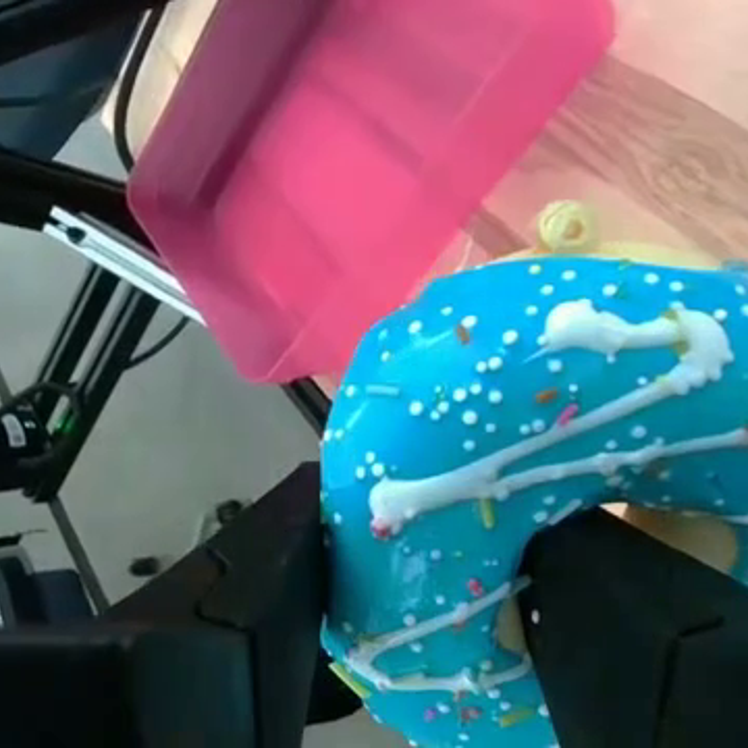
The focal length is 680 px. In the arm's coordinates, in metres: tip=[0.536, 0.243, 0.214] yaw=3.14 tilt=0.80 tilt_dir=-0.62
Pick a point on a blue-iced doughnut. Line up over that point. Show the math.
Blue-iced doughnut: pixel (576, 383)
Where the gripper would land: (724, 453)
Gap right in the picture ≈ 0.034 m (as if seen from straight overhead; perspective puts the point's pixel left of the landing spot)
Gap up in the picture ≈ 0.015 m
Picture right, in the arm's axes = (cos(yaw), sin(yaw)) = (cos(3.14), sin(3.14)) = (-1.000, 0.002)
Picture up, in the arm's axes = (-sin(yaw), cos(yaw)) = (-0.002, -1.000)
Move = gap right * picture right + gap up * picture up = 0.034 * (-1.000, 0.002) + 0.015 * (-0.002, -1.000) = (-0.034, -0.015) m
Goal = tip + move = (0.536, 0.243) + (-0.034, -0.015) = (0.502, 0.228) m
Distance to move = sqrt((-0.034)^2 + (-0.015)^2) = 0.037 m
Lined up to begin with (within 0.02 m)? 0.037 >= 0.02, so no
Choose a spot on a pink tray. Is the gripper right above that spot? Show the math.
Pink tray: pixel (360, 107)
Where the gripper would land: (724, 453)
Gap right in the picture ≈ -0.185 m
Gap up in the picture ≈ 0.200 m
Picture right, in the arm's axes = (cos(yaw), sin(yaw)) = (cos(3.14), sin(3.14)) = (-1.000, 0.002)
Picture up, in the arm's axes = (-sin(yaw), cos(yaw)) = (-0.002, -1.000)
Move = gap right * picture right + gap up * picture up = -0.185 * (-1.000, 0.002) + 0.200 * (-0.002, -1.000) = (0.185, -0.200) m
Goal = tip + move = (0.536, 0.243) + (0.185, -0.200) = (0.721, 0.043) m
Distance to move = sqrt(0.185^2 + (-0.200)^2) = 0.272 m
Lined up (within 0.02 m)? 0.272 >= 0.02, so no
